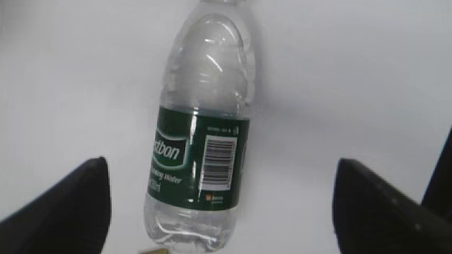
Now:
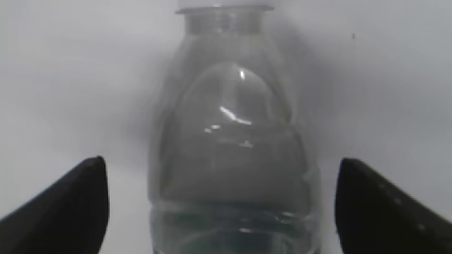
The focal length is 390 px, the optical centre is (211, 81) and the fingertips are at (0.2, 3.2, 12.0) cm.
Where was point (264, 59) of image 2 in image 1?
[236, 18]
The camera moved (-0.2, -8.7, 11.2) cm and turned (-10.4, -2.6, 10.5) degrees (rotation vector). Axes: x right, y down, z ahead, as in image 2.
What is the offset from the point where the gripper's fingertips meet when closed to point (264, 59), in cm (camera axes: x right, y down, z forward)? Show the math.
Match in image 1: (236, 18)
Lens distortion: small
Corrected for the turn = (236, 18) rotated by (10.4, 2.6, -10.5) degrees = (236, -63)
Disparity in y = -63 - 59 = -122 px
Pixels from centre = -63 - 81 = -144 px
Depth = (focal length * move down - pixels from centre * move ahead) / disparity = (390 * (-8.7) - (-144) * 11.2) / (-122) = (-3393 - (-1612.8)) / (-122) = -1780.2 / (-122) = 14.6 cm
Right of the camera = (x - centre x) * depth / focal length = (264 - 211) * 14.6 / 390 = 2.0 cm
Down from the camera = (y - centre y) * depth / focal length = (59 - 81) * 14.6 / 390 = -0.8 cm
From the fingertips = (right, down, depth) - fingertips = (2.0, -0.8, 14.6) - (0.2, 3.2, 12.0) = (1.8, -4.0, 2.6) cm
Is that point where the fingertips would close? no
